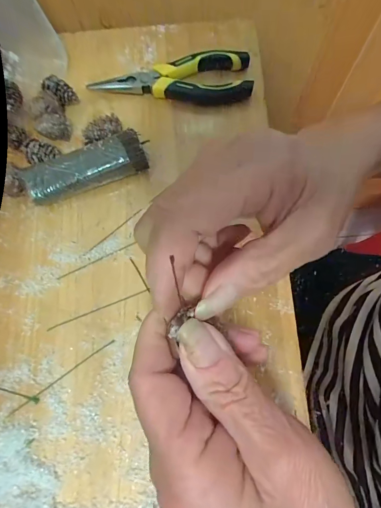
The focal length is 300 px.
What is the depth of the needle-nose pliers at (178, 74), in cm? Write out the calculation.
Opposite edges: (87, 85), (253, 84)
True size parallel to the image plane ≈ 16.7 cm
Size in the image = sqrt((253 - 87)^2 + (85 - 84)^2) = 166 px
Depth = focal length * true size / size in the image = 300 * 16.7 / 166 = 30.2 cm
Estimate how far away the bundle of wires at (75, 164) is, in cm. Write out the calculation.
Opposite edges: (26, 190), (142, 146)
True size parallel to the image plane ≈ 11.2 cm
Size in the image = sqrt((142 - 26)^2 + (190 - 146)^2) = 124 px
Depth = focal length * true size / size in the image = 300 * 11.2 / 124 = 27.1 cm
